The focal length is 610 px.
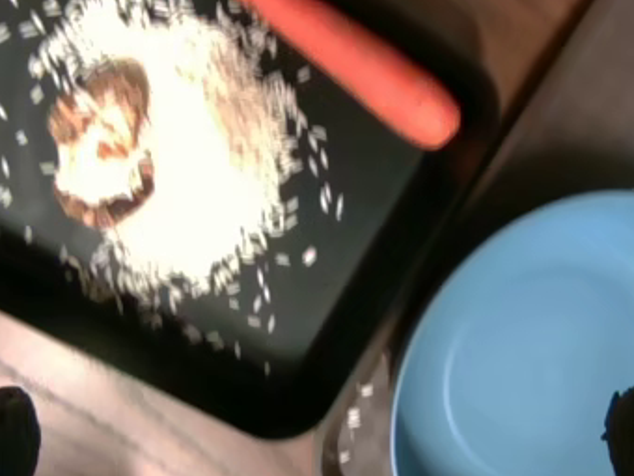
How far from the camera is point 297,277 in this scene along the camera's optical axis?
293 millimetres

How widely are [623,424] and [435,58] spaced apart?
227 millimetres

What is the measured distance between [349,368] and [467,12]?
17.8 cm

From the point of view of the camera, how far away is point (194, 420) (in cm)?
29.7

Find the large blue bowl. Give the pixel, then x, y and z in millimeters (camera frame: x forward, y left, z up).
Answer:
[584,372], at (327, -144, -72)

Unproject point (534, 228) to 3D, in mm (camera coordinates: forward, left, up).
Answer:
(279, -101, 5)

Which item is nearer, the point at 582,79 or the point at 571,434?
the point at 582,79

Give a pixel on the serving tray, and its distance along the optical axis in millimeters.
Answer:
[575, 129], 306 millimeters

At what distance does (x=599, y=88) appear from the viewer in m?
0.305

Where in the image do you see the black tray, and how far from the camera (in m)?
[284,400], 0.289 m

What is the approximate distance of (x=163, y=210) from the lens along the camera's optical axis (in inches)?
10.81

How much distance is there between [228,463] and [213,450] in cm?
1.0

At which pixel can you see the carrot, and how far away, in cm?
[332,40], 25.8 cm

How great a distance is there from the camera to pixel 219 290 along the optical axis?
0.287m

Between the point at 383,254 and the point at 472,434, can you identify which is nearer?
the point at 383,254

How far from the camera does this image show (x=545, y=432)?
1.077 feet

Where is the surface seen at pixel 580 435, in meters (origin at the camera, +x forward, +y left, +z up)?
(0.332, -0.144, -0.107)

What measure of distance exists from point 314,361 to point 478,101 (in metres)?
0.145

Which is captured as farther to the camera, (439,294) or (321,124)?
(321,124)

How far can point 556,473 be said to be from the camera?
331mm

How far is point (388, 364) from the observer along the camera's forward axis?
1.000 feet
